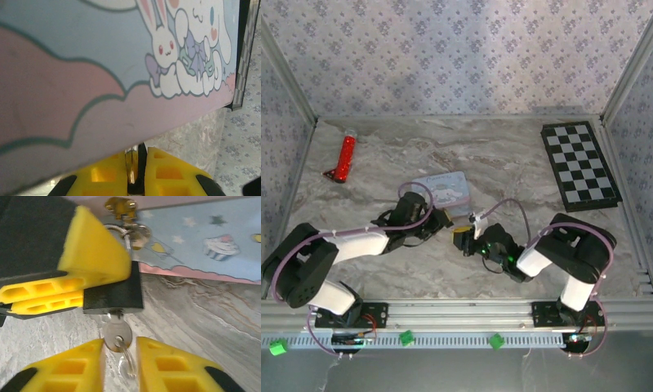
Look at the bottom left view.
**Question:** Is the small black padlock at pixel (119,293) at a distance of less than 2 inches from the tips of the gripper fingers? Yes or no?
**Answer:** yes

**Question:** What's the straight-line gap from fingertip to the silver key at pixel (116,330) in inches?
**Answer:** about 0.4 inches

